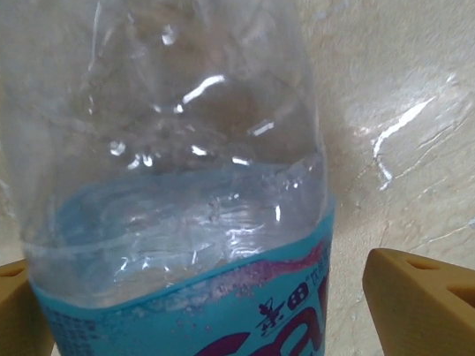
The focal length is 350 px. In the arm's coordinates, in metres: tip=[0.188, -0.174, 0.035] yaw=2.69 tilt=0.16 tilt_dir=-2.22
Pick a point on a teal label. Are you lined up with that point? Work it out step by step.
Teal label: pixel (260, 305)
Spot straight below the gripper: (210, 226)
Error right in the picture: about 0.008 m
Error up in the picture: about 0.014 m (as if seen from straight overhead; perspective puts the point's pixel below the landing spot)
Picture right, in the arm's axes = (cos(yaw), sin(yaw)) = (cos(2.69), sin(2.69)) = (-0.900, 0.436)
Picture up, in the arm's axes = (-sin(yaw), cos(yaw)) = (-0.436, -0.900)
Move = error right * picture right + error up * picture up = 0.008 * (-0.900, 0.436) + 0.014 * (-0.436, -0.900) = (-0.013, -0.009) m
Target = tip + move = (0.188, -0.174) + (-0.013, -0.009) = (0.175, -0.183) m
Length of the move = sqrt((-0.013)^2 + (-0.009)^2) = 0.016 m
Lined up (within 0.02 m)? 0.016 < 0.02, so yes
